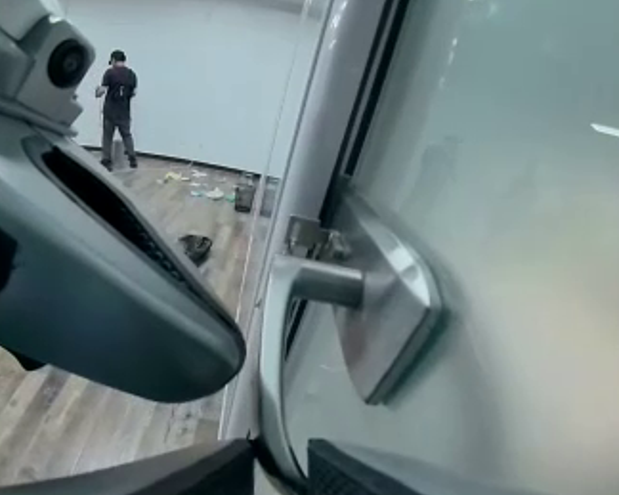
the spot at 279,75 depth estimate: 3.58 meters
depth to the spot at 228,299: 1.70 meters
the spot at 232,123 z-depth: 3.71 meters
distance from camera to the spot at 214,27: 3.18 meters
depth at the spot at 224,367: 0.07 meters
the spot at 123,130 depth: 3.25 meters
